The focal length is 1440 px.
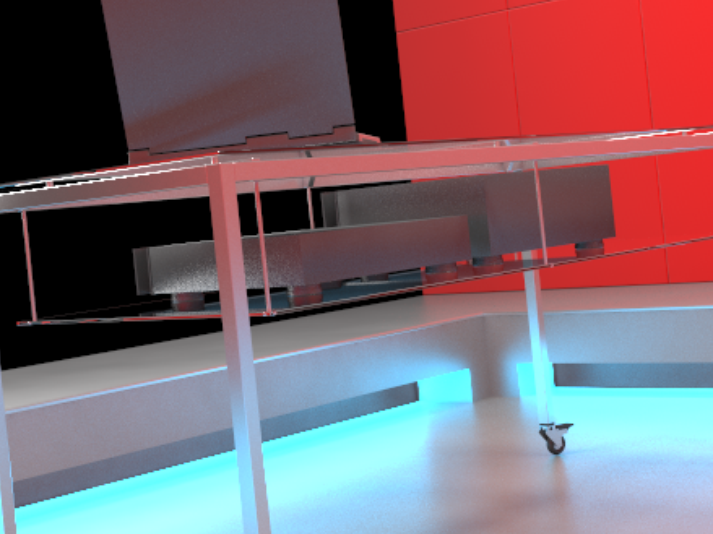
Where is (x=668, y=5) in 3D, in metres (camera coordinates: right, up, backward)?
(1.01, 0.85, -4.80)

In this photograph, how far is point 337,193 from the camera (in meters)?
2.72

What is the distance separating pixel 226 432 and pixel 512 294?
1.62 meters

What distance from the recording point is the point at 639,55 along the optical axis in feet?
16.0

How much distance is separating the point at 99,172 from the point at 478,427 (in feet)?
6.86

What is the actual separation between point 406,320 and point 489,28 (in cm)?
134

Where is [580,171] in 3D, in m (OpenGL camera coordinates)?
(0.42, 0.18, -2.76)

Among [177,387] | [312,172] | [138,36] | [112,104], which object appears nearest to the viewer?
[312,172]

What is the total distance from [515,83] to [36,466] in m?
2.70

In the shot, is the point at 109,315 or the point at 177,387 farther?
the point at 177,387

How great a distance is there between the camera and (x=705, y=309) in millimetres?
3955

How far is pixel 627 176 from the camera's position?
4948 mm

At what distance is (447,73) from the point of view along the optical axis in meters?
5.35

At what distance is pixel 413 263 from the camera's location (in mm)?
2340

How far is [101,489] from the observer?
3.39 meters

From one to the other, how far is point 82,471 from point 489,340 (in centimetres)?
146

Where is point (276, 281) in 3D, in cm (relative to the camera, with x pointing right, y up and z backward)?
(-12, -2, -216)

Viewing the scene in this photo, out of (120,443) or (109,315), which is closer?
(109,315)

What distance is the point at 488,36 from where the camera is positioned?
17.2 ft

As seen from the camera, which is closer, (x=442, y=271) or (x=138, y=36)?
(x=138, y=36)

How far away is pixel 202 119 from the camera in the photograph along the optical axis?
6.81 feet

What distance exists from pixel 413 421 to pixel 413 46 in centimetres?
187

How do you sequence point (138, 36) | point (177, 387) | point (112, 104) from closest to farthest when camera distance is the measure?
1. point (138, 36)
2. point (177, 387)
3. point (112, 104)
